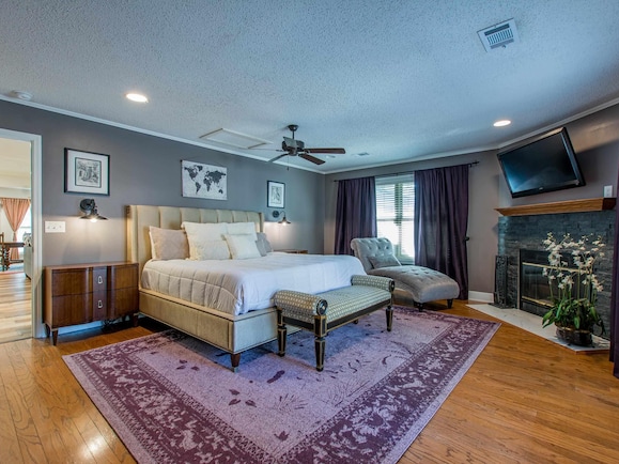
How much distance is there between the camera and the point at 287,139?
3642mm

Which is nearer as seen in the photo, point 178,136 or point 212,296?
point 212,296

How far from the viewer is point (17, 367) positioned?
8.66ft

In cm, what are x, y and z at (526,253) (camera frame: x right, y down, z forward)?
(311, 31, 432)

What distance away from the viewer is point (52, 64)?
249 centimetres

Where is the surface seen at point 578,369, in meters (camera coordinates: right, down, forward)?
(2.27, 1.15, 2.52)

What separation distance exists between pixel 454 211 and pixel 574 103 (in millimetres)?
2265

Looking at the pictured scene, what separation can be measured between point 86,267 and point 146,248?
765mm

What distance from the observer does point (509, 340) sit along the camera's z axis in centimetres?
320

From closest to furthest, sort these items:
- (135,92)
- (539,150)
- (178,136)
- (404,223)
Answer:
1. (135,92)
2. (539,150)
3. (178,136)
4. (404,223)

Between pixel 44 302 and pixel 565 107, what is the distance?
6.08 m

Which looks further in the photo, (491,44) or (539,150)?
(539,150)

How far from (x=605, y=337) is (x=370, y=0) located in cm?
393

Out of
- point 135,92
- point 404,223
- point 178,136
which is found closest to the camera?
point 135,92

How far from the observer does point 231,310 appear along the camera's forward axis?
102 inches

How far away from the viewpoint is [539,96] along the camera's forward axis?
119 inches

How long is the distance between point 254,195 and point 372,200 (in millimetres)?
2386

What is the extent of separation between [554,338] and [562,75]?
8.50ft

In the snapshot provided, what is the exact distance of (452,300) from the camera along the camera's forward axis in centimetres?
481

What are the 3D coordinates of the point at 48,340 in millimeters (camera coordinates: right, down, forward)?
(-2755, 1147, 3308)

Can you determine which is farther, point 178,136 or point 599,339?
point 178,136

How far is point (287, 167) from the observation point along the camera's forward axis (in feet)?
20.5

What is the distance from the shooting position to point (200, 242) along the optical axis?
3889 mm
